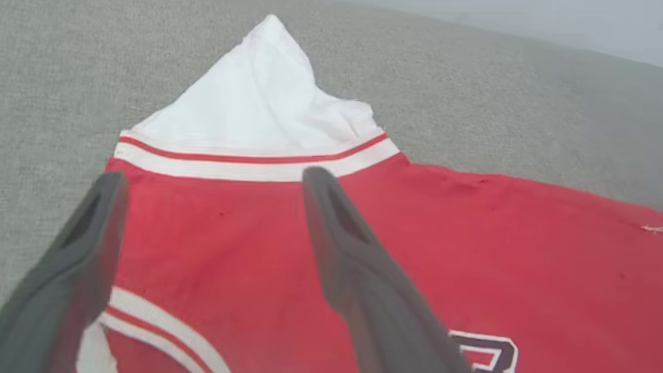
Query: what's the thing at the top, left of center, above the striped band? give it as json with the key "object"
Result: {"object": "white fabric"}
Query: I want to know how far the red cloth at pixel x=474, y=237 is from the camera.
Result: 0.291 meters
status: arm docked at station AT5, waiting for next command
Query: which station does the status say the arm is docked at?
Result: station AT5
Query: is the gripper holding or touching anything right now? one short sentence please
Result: the gripper looks open and doesn't seem to be holding anything.
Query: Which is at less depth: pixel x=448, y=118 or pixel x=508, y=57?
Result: pixel x=448, y=118
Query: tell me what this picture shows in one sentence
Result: a red garment with white trim and a white piece of fabric sticking out the top is lying on a grey surface, seen between two dark gripper fingers.
